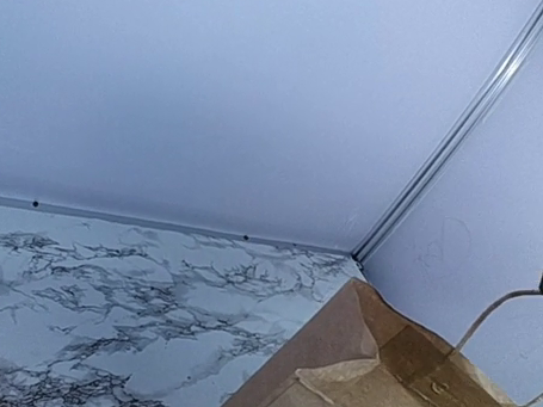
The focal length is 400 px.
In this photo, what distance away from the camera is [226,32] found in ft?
1.750

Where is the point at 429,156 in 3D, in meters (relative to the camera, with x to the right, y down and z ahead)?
(0.365, -0.111, 0.885)

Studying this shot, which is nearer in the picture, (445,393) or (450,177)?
(445,393)

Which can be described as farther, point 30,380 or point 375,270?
point 375,270

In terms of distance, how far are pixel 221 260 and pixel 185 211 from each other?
0.370 ft

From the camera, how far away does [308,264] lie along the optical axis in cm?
83.0

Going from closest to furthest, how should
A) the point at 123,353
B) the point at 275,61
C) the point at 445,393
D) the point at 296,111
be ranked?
the point at 445,393
the point at 123,353
the point at 275,61
the point at 296,111

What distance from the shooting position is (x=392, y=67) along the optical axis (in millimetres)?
679

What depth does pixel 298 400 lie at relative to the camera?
0.516 ft

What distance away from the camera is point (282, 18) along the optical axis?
1.802ft

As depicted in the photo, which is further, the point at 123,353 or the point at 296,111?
the point at 296,111

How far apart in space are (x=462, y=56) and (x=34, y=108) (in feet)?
2.521

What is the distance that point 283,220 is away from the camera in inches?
32.98

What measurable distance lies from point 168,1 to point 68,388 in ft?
1.596

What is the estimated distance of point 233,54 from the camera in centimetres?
56.0

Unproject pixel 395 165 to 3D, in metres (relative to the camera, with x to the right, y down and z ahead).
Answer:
(0.274, -0.086, 0.861)

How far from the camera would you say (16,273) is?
440mm

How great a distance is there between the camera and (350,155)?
78.9 cm

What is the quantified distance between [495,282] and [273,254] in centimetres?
46.5

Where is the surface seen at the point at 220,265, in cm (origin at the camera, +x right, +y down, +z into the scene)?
(-8.8, 10.6, 68.1)

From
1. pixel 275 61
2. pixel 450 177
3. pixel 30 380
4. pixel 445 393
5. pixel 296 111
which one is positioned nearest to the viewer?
pixel 445 393

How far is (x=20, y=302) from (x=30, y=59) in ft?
1.030

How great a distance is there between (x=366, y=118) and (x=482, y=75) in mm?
309
